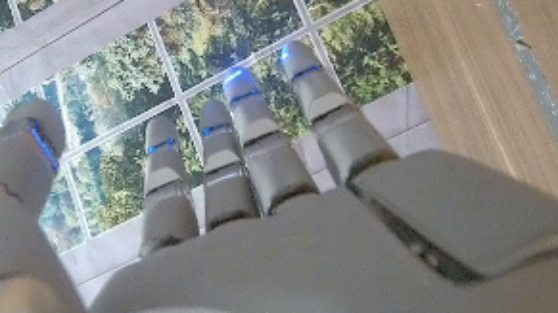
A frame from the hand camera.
Question: How far would I have to move to get from point (23, 64) to point (169, 39) in a straight line?
A) 11 cm
B) 24 cm
C) 8 cm
D) 16 cm
Answer: B

Question: Say the depth of point (165, 79).
A) 114 cm
B) 58 cm
Answer: B

Question: From the camera's viewpoint, is point (461, 131) closer in than point (23, 64)?
A) Yes
B) No
Answer: A

Question: What distance separates point (169, 39) from the camera?
A) 32 cm
B) 106 cm
C) 58 cm
Answer: C

Question: how far apart point (461, 131) and point (165, 79)
A) 36 cm
B) 69 cm
Answer: A

Question: Point (18, 58) from point (344, 27), distance?
A) 48 cm
B) 18 cm
C) 79 cm
D) 29 cm
Answer: A

